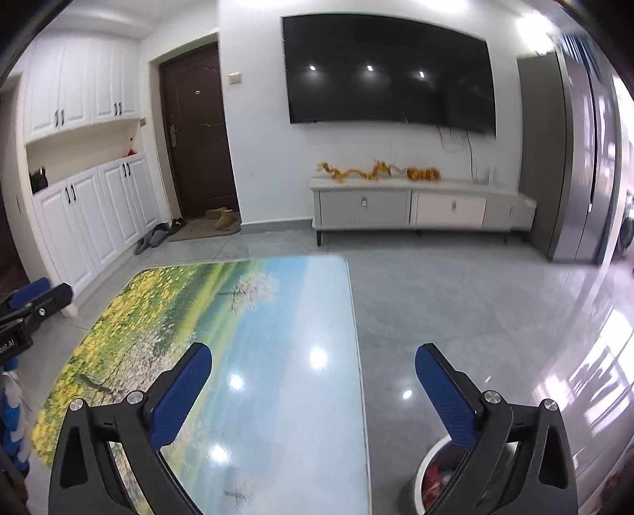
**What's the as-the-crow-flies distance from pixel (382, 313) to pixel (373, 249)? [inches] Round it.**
24 inches

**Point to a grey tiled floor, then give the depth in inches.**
(456, 309), 39 inches

